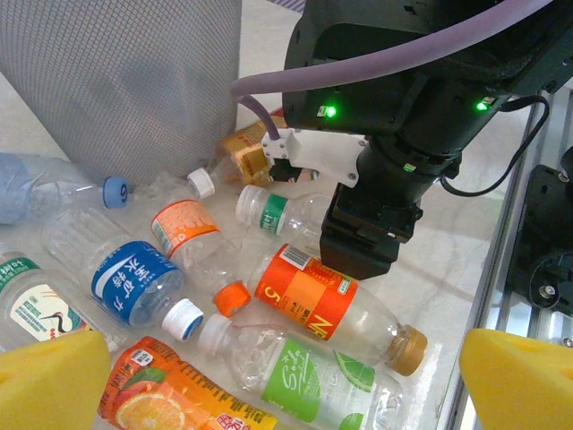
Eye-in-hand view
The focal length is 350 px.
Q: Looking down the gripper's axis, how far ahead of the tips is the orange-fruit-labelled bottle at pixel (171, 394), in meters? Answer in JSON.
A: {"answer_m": 0.096}
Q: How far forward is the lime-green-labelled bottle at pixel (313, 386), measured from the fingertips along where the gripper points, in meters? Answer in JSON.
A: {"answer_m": 0.105}
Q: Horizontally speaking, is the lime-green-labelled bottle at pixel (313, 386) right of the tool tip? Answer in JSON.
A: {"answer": true}
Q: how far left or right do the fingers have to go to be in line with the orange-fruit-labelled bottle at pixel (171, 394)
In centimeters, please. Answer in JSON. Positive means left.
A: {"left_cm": 7.7}
